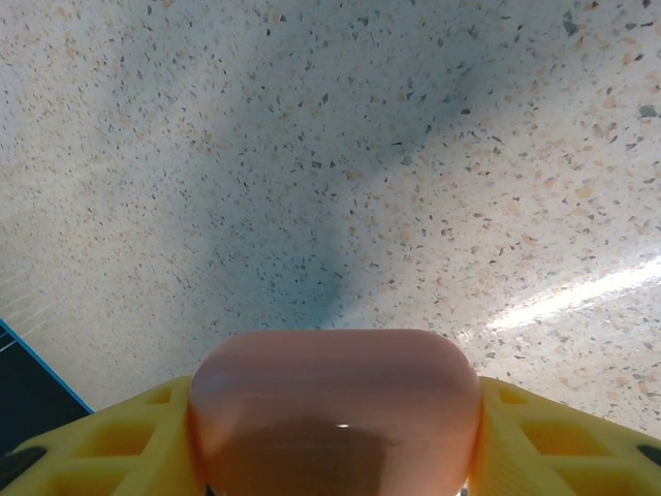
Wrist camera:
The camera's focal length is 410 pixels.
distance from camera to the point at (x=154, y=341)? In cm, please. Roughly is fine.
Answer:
About 35 cm.
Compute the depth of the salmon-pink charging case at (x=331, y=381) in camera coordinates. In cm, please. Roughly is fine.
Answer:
About 7 cm.
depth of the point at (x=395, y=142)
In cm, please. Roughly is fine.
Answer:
About 15 cm.
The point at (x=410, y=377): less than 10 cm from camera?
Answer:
Yes.
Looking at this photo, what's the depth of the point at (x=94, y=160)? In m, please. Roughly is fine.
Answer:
About 0.25 m.
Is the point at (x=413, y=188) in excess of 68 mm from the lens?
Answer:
Yes.
